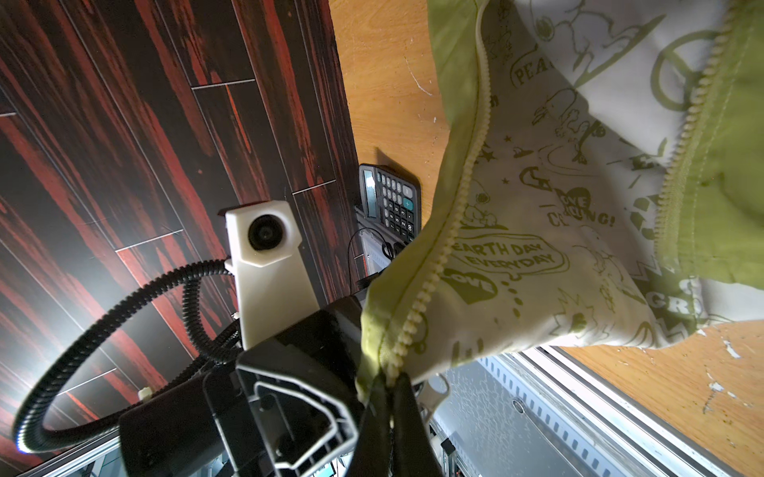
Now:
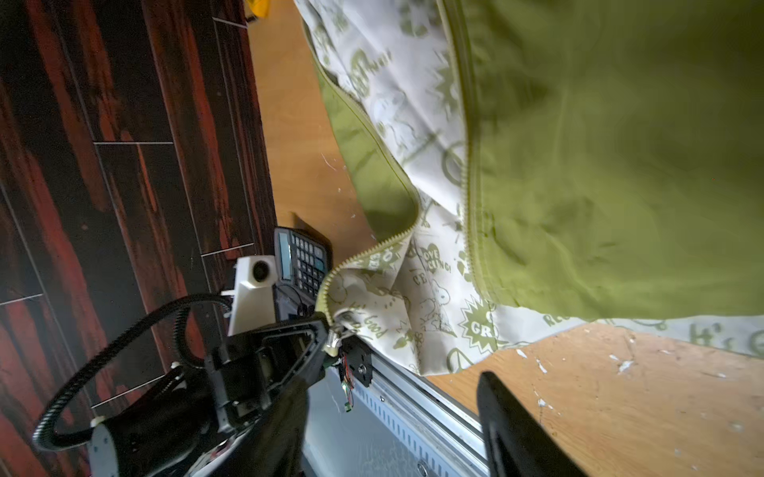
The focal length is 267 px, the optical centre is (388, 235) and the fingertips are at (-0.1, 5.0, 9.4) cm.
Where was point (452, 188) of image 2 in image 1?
[661, 114]
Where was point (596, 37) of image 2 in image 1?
out of view
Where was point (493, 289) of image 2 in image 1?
[692, 257]
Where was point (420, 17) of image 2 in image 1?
out of view
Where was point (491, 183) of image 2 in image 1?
[744, 101]
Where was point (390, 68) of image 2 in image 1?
out of view
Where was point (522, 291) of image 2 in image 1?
[752, 265]
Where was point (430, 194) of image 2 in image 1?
[612, 125]
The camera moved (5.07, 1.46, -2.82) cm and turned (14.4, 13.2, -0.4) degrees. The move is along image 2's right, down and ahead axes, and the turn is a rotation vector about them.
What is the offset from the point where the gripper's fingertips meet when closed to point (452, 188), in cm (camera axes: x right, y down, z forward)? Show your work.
Same point in image 1: (661, 114)
Lens distortion: small
Corrected for the turn = (661, 114) rotated by (-14.4, -13.2, 0.4) degrees = (546, 202)
Disparity in x = 546 - 452 = 94 px
Pixels from centre = 546 - 388 = 158 px
Depth = (focal length * move right - pixels from centre * move ahead) / disparity = (267 * 5.07 - 158 * (-2.82)) / 94 = (1353.69 - (-445.56)) / 94 = 1799.25 / 94 = 19.1 cm
Right of the camera ~ 4.5 cm
Down from the camera ~ -3.2 cm
Offset = (right, down, depth) - fingertips = (4.5, -3.2, 19.1) - (-0.1, 5.0, 9.4) = (4.6, -8.2, 9.7) cm
Would the fingertips close on that exact spot? no
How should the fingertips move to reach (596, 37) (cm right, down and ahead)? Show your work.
Same point in image 1: out of view, so can't triangulate
Depth by eye ~ 14.0 cm
Right of the camera ~ 10.9 cm
Down from the camera ~ -9.8 cm
Offset = (right, down, depth) - fingertips = (10.9, -9.8, 14.0) - (-0.1, 5.0, 9.4) = (11.0, -14.8, 4.6) cm
Would the fingertips close on that exact spot? no
